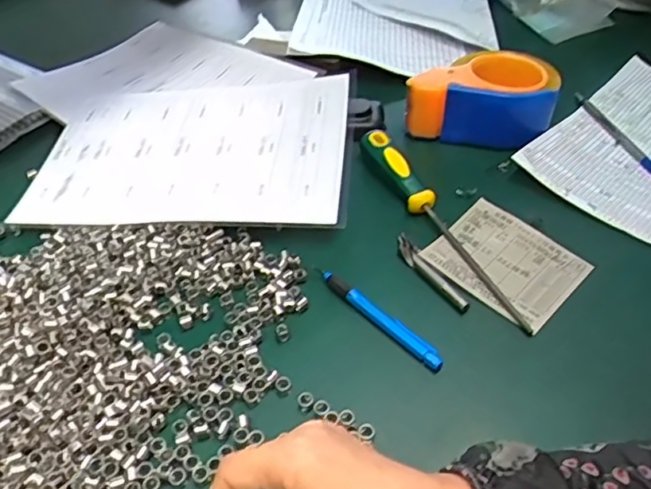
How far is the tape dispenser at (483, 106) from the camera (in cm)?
58.8
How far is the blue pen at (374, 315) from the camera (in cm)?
44.6
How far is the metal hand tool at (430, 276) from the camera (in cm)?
47.7
